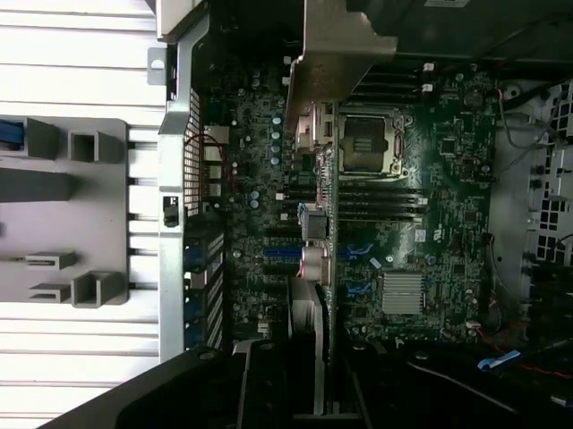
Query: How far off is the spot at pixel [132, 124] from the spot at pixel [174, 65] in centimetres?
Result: 17.7cm
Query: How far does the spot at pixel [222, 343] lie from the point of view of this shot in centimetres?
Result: 38.4cm
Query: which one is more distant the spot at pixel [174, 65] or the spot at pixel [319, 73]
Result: The spot at pixel [174, 65]
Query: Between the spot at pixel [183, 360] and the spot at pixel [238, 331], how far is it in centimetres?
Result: 30.4cm
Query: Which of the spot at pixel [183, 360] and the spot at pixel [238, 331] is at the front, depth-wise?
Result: The spot at pixel [183, 360]
